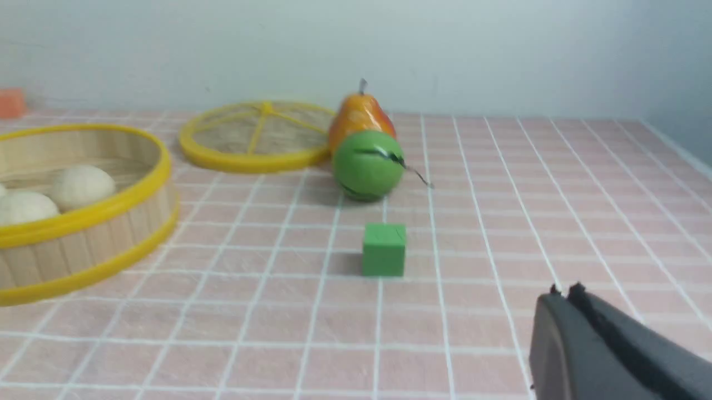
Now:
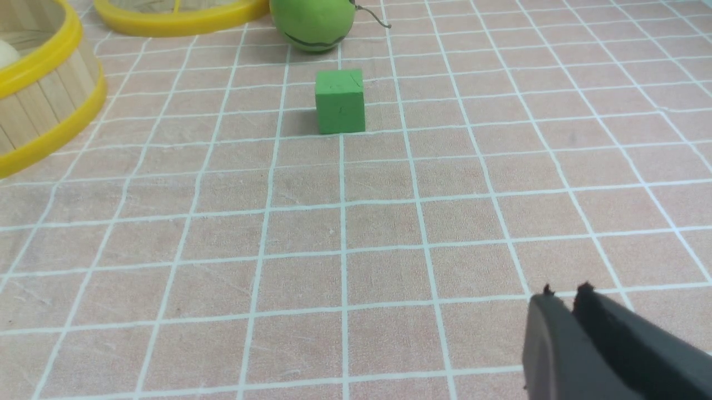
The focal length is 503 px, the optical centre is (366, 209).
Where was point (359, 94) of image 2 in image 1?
[402, 247]
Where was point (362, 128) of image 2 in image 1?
[401, 274]
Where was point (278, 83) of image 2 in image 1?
[329, 225]
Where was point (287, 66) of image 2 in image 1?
[338, 210]
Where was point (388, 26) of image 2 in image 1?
[430, 186]
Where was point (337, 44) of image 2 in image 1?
[384, 195]
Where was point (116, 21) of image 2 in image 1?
[195, 158]
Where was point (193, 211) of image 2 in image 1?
[241, 340]
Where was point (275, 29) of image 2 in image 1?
[331, 176]
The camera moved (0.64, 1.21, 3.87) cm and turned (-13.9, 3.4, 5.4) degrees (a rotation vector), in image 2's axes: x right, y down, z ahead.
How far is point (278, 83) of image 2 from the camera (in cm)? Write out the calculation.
Same point in image 1: (329, 225)
Lens distortion: small
Without the rotation = (329, 225) rotated by (13.9, -3.4, -5.4) degrees = (293, 106)
Parallax in y = 106 - 83 = 23 px
Pixels from centre = 106 - 209 = -103 px
Depth = (focal length · move down - pixels from centre · move ahead) / parallax = (503 · 1.21 - (-103) · 3.87) / 23 = (608.63 - (-398.61)) / 23 = 1007.24 / 23 = 43.8 cm
